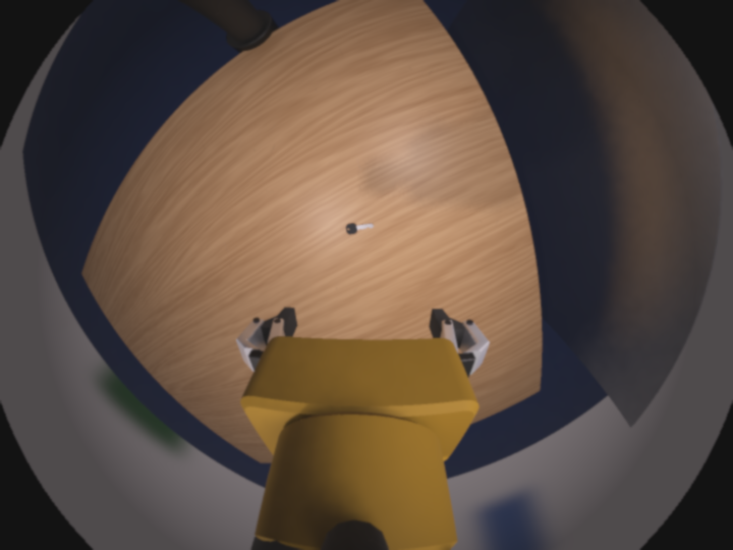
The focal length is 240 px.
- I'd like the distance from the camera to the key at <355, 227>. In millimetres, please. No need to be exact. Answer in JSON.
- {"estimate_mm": 395}
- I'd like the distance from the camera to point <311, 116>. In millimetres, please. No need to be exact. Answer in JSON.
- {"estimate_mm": 319}
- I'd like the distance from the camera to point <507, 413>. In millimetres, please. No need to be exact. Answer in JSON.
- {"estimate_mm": 2039}
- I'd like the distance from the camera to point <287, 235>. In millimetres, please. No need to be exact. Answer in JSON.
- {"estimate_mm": 403}
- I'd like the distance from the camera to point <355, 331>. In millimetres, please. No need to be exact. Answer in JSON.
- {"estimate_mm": 487}
